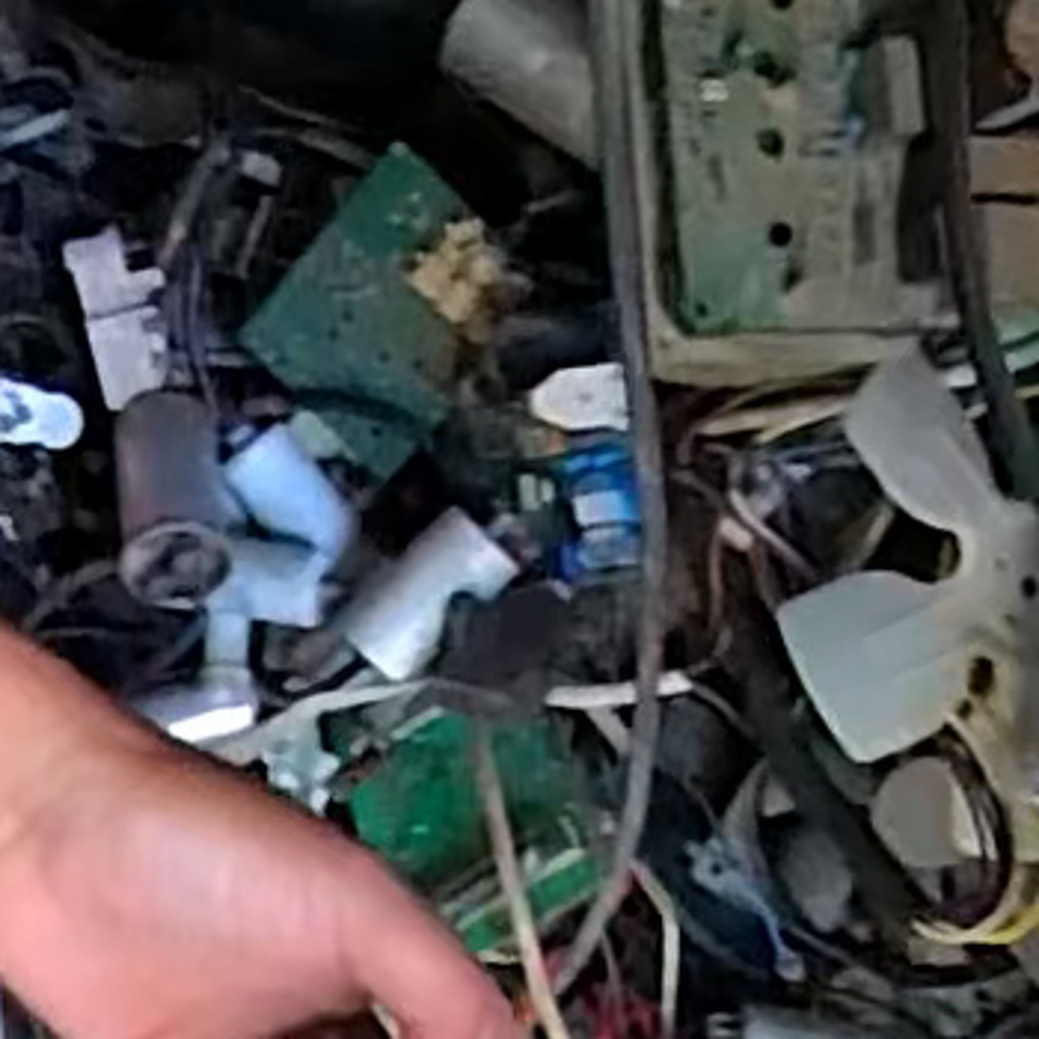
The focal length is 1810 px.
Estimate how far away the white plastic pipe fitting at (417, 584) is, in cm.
61.0
